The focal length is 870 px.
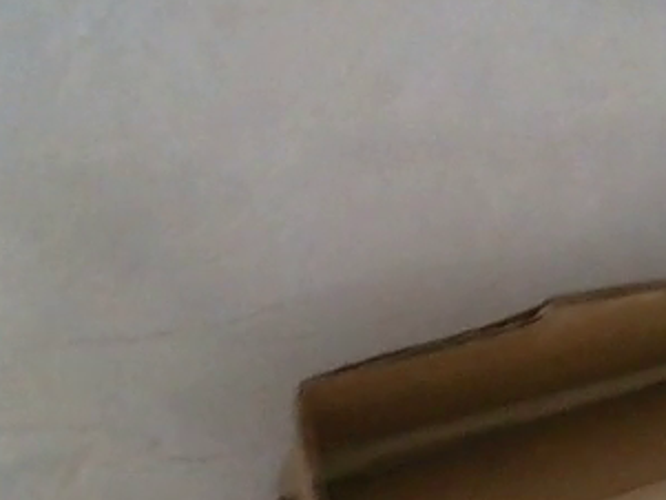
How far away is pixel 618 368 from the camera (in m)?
0.16

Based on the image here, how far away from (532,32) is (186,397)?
0.10 meters

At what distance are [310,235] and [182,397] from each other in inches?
1.46

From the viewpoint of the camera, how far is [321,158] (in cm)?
16.0

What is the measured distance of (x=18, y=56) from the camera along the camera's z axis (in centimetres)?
14.8

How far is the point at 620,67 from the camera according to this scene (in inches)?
6.85

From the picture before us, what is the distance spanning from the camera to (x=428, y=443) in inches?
6.30

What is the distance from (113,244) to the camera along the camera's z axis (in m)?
0.15

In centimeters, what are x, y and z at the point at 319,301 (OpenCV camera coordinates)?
(-0.2, 1.0, 16.1)

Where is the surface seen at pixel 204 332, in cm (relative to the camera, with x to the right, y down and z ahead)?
(-2.3, 1.5, 15.6)

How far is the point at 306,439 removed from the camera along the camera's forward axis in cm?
15.6

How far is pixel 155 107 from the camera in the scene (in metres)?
0.15

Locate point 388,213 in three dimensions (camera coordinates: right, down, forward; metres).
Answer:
(0.010, -0.007, 0.163)

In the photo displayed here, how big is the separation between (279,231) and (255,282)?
1.0 centimetres

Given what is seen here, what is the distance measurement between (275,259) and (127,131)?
34 millimetres

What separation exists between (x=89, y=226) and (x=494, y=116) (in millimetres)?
77

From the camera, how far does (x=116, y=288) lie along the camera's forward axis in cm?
15.2

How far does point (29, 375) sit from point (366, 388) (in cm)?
5.8
